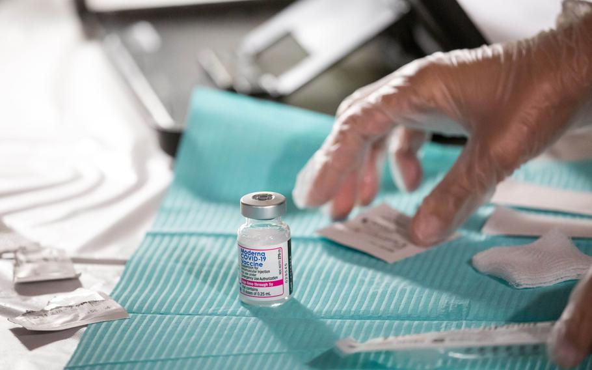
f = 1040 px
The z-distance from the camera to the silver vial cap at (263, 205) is 456mm.
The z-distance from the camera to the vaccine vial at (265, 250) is 451mm.
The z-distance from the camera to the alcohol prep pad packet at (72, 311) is 457mm.
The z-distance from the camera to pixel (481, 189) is 516mm.
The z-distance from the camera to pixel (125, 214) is 574mm.
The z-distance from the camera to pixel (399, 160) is 606mm.
